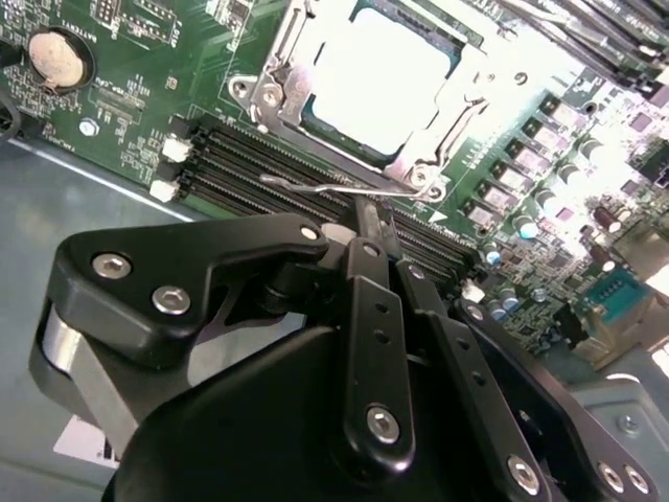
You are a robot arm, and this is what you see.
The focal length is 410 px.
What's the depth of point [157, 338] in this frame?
6.6 centimeters
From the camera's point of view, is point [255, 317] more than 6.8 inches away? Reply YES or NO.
NO
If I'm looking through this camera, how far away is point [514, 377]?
10.1 centimeters
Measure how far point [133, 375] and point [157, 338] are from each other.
0.8 centimeters
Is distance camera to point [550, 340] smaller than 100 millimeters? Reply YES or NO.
NO
